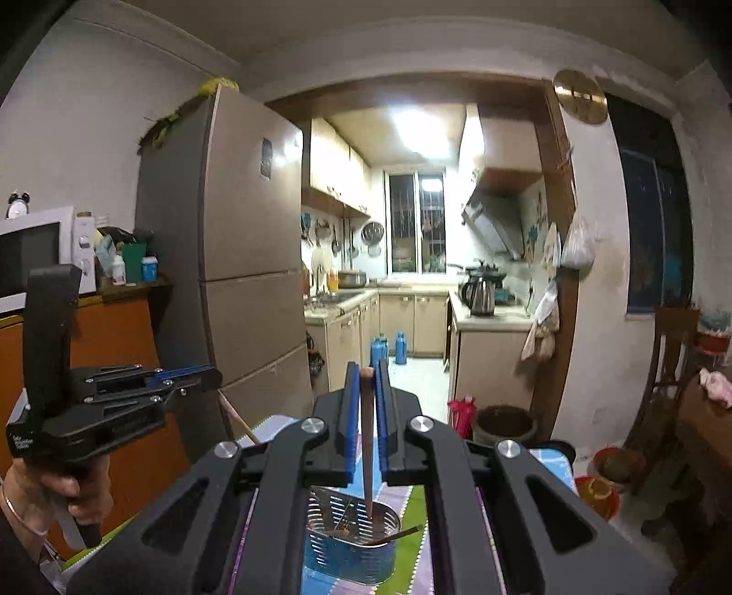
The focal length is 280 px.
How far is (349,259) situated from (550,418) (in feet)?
9.605

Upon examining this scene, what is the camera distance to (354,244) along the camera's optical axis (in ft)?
11.677

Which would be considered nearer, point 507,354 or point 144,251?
point 144,251

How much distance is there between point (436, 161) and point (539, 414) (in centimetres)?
299.9

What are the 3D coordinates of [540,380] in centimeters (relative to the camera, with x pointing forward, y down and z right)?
(138.8, 45.6, 102.3)

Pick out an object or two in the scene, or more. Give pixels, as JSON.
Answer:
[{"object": "blue perforated metal utensil holder", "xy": [352, 556]}, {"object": "brown wooden chopstick", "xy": [367, 448]}]

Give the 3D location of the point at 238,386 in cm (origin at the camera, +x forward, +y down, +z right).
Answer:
(90.3, 30.2, -46.4)

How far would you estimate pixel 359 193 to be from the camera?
2.936 metres

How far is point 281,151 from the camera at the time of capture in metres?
1.054

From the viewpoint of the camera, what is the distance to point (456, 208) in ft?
10.751

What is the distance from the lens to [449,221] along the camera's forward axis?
132.20 inches

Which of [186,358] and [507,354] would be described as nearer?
[186,358]

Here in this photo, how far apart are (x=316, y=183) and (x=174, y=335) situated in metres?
1.464

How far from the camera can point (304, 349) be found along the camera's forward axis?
1.341 m

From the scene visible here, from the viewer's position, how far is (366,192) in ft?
10.674

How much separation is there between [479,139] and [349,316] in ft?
5.149

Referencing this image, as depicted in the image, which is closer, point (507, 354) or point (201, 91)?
point (201, 91)

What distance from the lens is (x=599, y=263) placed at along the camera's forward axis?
1016 mm
